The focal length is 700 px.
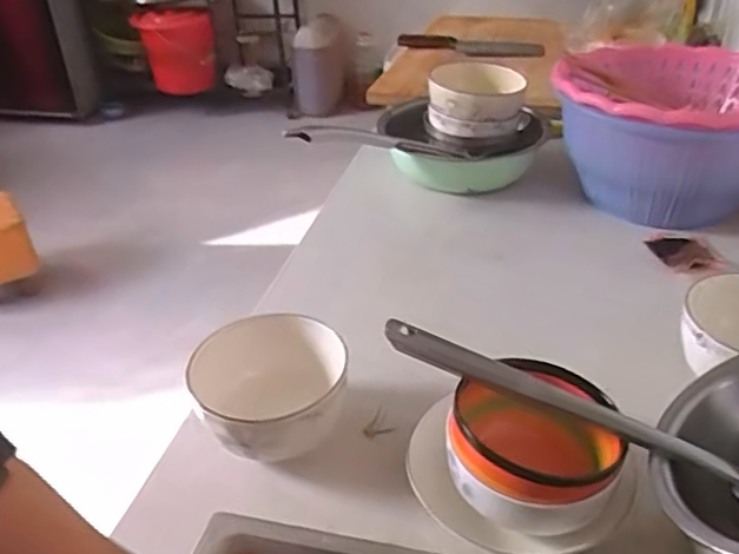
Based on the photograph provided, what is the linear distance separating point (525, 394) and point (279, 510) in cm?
20.7

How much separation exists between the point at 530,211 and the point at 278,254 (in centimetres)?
149.3

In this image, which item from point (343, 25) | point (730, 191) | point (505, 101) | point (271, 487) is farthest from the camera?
point (343, 25)

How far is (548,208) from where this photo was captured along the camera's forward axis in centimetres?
91.5

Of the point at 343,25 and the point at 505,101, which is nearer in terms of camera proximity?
the point at 505,101

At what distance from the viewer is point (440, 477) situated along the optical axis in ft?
1.950

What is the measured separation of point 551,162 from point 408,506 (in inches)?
23.76

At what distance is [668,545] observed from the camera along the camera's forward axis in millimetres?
483

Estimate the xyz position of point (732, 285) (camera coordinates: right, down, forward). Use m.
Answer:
(0.347, 0.008, 0.660)

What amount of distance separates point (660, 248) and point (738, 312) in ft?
0.620

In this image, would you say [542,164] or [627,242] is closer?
[627,242]

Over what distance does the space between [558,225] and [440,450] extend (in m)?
0.410

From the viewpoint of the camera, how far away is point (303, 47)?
9.287 feet

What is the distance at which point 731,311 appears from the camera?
0.650 metres

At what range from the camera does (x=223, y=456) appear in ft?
1.878

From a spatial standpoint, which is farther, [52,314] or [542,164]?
[52,314]

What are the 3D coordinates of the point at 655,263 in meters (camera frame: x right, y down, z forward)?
(0.328, -0.016, 0.793)

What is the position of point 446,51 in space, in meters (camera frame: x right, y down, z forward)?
(0.151, -0.444, 1.380)

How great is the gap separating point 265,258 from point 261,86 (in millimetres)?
889

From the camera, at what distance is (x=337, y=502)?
54.7 cm

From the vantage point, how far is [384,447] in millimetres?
597

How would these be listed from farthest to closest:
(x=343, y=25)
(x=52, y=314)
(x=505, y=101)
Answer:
1. (x=343, y=25)
2. (x=52, y=314)
3. (x=505, y=101)

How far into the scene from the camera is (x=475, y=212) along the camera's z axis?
0.954 m
